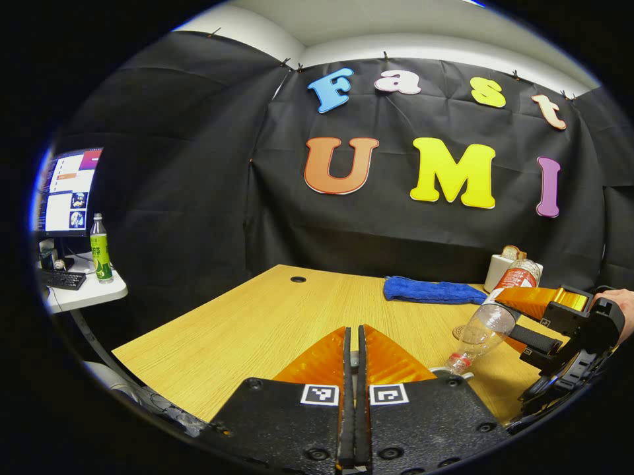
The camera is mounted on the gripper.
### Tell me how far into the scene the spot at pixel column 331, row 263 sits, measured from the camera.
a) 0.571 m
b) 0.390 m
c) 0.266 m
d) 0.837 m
d

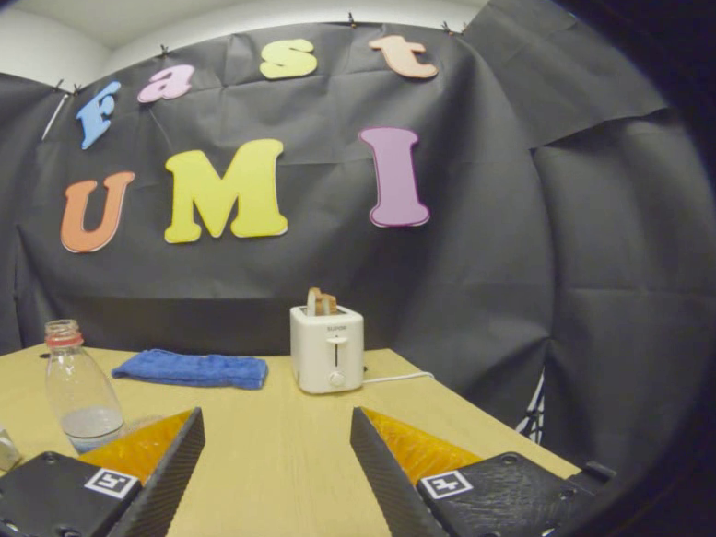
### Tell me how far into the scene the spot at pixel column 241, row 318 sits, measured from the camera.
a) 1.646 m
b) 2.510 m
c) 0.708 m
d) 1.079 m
c

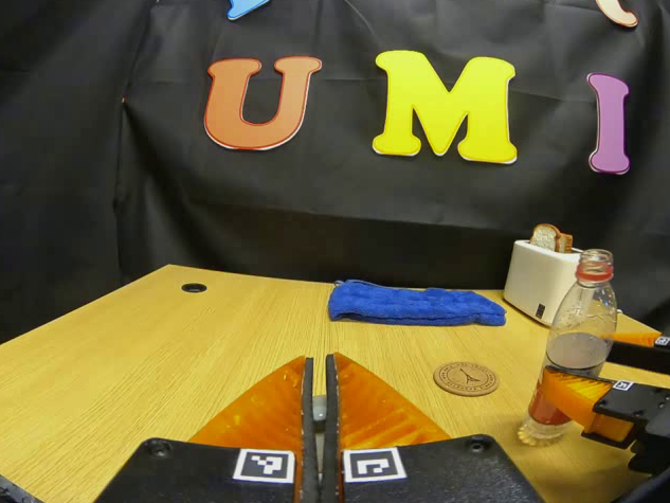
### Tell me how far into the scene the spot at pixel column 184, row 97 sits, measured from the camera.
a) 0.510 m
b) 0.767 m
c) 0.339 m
b

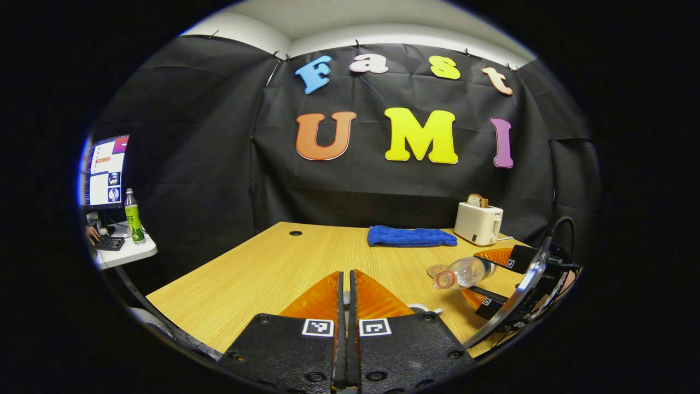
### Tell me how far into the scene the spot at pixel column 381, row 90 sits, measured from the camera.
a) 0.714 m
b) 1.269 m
a

